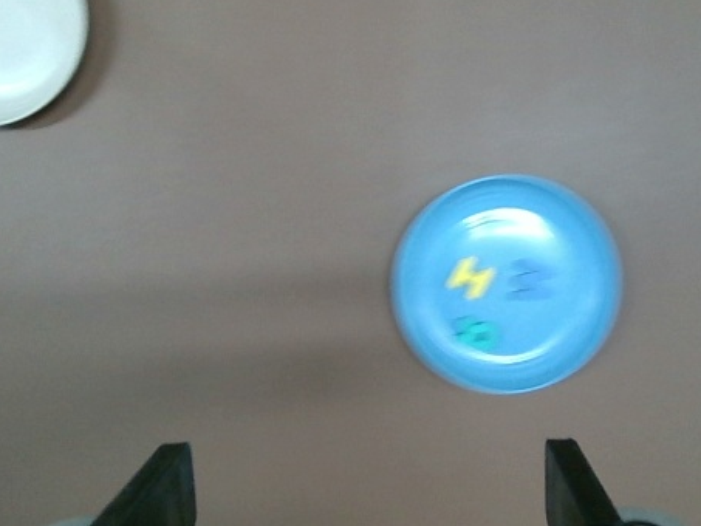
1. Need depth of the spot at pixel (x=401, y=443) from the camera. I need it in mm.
579
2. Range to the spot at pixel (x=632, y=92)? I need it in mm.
517
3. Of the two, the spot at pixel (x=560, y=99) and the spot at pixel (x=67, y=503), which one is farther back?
spot at pixel (x=67, y=503)
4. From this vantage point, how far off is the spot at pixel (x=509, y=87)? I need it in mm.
534
